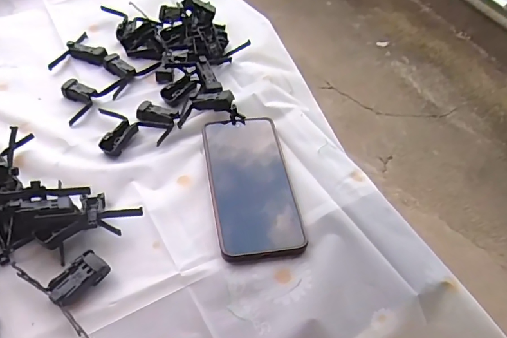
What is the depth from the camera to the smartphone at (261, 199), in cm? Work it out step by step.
Opposite edges: (243, 119), (266, 257)
True span parallel to the image plane ≈ 13.6 cm
Span in the image = √((266 − 243)² + (257 − 119)²) = 140 px
Focal length ≈ 410 px
Distance = focal length × true span ÷ span in the image = 410 × 13.6 ÷ 140 = 39.8 cm
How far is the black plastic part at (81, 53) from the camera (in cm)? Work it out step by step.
Opposite edges: (48, 65), (104, 59)
True span parallel to the image plane ≈ 7.0 cm
Span in the image = √((104 − 48)² + (65 − 59)²) = 56 px
Distance = focal length × true span ÷ span in the image = 410 × 7.0 ÷ 56 = 51.2 cm
